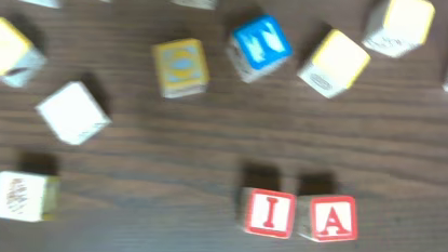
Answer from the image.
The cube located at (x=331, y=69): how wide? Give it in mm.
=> Approx. 34 millimeters.
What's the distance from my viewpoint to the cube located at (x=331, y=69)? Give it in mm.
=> Approx. 237 millimeters.
